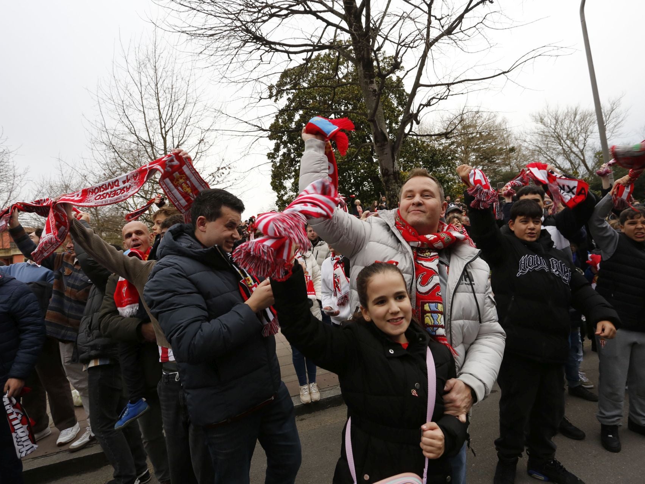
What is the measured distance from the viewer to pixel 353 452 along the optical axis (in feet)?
5.22

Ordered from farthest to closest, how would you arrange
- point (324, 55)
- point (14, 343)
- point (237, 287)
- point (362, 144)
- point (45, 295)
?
point (324, 55)
point (362, 144)
point (45, 295)
point (14, 343)
point (237, 287)

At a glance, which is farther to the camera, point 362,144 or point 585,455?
point 362,144

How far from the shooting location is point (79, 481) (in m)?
3.46

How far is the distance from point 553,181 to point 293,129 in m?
5.03

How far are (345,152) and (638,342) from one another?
3.41 m

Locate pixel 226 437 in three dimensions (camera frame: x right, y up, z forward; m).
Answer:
(-0.50, -1.02, 1.95)

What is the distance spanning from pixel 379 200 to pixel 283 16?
10250 mm

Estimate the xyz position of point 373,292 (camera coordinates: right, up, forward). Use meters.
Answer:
(0.22, -0.21, 1.57)

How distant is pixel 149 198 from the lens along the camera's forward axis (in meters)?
9.19

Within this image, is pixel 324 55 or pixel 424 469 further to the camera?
pixel 324 55

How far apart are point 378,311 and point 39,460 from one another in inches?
158

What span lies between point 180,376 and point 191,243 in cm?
72

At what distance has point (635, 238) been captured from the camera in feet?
10.9

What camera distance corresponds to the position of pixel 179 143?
9538 mm

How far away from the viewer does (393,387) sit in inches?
60.4

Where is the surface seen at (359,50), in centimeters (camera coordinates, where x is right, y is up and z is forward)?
(61, 312, 602)

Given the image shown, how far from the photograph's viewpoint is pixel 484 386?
65.5 inches

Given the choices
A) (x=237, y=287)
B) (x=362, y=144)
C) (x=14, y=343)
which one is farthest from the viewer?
(x=362, y=144)

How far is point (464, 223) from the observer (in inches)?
289

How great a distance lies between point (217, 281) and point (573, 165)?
34.9m

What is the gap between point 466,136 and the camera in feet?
24.8

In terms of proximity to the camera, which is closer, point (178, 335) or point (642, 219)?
point (178, 335)
